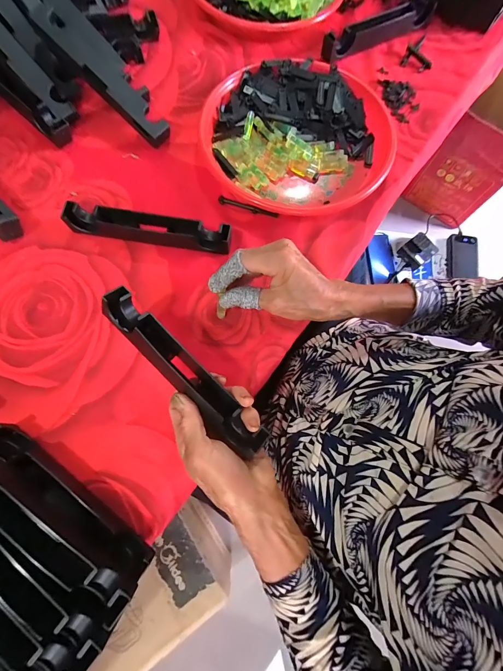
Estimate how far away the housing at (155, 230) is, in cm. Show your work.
Opposite edges: (61, 215), (230, 240)
Physical span ≈ 20.4 cm
Apparent span = √((230 - 61)² + (240 - 215)²) = 171 px
Focal length ≈ 310 px
Distance from the camera = focal length · physical span / apparent span = 310 · 20.4 / 171 = 37.0 cm
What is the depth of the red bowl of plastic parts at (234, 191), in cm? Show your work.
Opposite edges: (198, 140), (396, 140)
Physical span ≈ 26.6 cm
Apparent span = 396 - 198 = 198 px
Distance from the camera = focal length · physical span / apparent span = 310 · 26.6 / 198 = 41.6 cm
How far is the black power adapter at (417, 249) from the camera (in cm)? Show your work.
Opposite edges: (401, 268), (434, 244)
Physical span ≈ 11.0 cm
Apparent span = √((434 - 401)² + (268 - 244)²) = 41 px
Distance from the camera = focal length · physical span / apparent span = 310 · 11.0 / 41 = 83.2 cm
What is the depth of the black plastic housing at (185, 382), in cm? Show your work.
Opposite edges: (106, 293), (254, 454)
Physical span ≈ 20.3 cm
Apparent span = √((254 - 106)² + (454 - 293)²) = 219 px
Distance from the camera = focal length · physical span / apparent span = 310 · 20.3 / 219 = 28.7 cm
